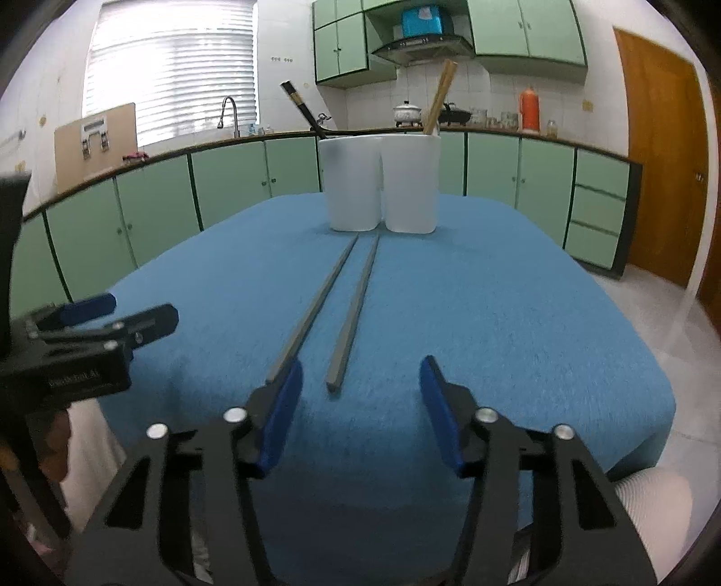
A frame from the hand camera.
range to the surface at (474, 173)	159.0 cm
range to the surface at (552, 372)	12.9 cm
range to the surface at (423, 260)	26.5 cm
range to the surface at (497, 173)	149.0 cm
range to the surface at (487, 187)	157.6 cm
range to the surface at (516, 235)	33.4 cm
